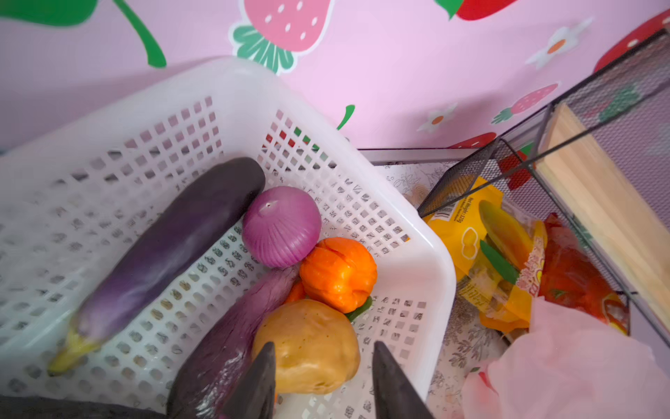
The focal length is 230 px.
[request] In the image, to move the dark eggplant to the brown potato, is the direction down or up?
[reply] Down.
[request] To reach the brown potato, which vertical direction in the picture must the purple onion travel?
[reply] Down.
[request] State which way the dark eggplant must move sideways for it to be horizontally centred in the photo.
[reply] Right.
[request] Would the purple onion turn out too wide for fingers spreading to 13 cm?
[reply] No.
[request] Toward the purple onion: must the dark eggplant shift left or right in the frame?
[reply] Right.
